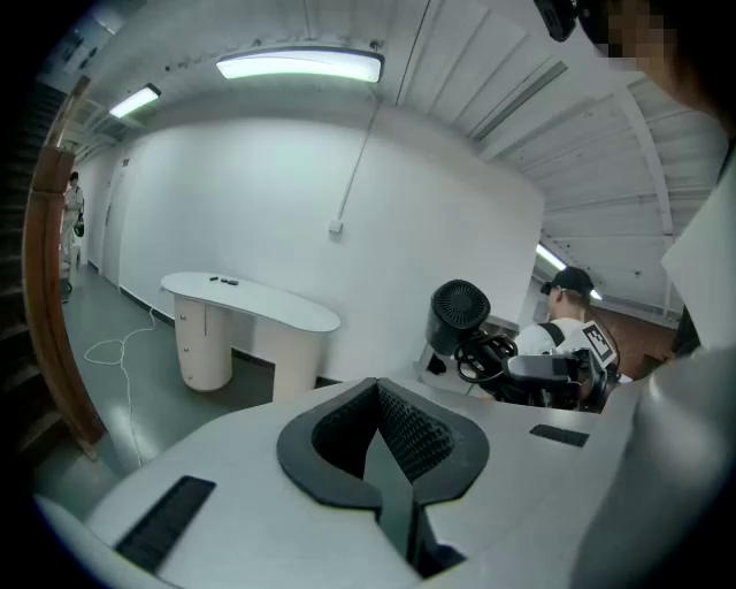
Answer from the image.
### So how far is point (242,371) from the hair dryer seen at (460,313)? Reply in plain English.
Around 172 centimeters, point to point.

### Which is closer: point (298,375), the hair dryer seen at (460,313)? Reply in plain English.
Should be the hair dryer seen at (460,313).

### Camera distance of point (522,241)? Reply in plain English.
About 133 centimeters from the camera.

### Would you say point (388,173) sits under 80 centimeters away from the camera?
no

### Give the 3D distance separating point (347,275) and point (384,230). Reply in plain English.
About 44 centimeters.

